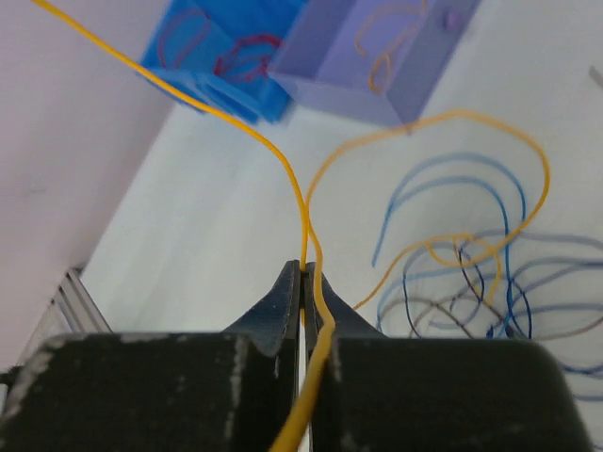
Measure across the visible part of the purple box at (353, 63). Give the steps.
Actual size ≈ 19.2 cm
Endpoints: (273, 63), (447, 63)
Size in the image = 447 - 273 = 174 px
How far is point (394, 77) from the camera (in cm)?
32.9
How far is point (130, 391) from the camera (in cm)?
3.1
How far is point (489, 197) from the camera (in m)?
0.32
